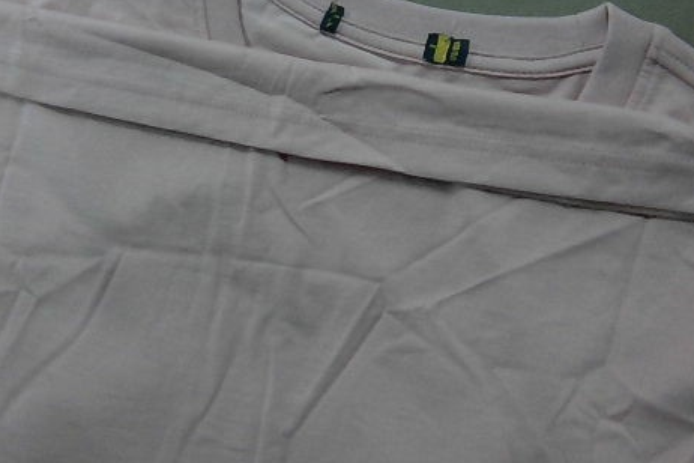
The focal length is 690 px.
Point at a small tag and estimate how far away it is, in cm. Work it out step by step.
Pixel: (443, 48)
Opposite edges: (426, 46), (467, 52)
Span in the image = √((467 − 426)² + (52 − 46)²) = 41 px
Real span ≈ 1.7 cm
Distance = focal length × real span ÷ span in the image = 690 × 1.7 ÷ 41 = 28.6 cm
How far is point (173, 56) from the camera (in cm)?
30.2
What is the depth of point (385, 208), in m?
0.282
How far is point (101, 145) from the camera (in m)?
0.309
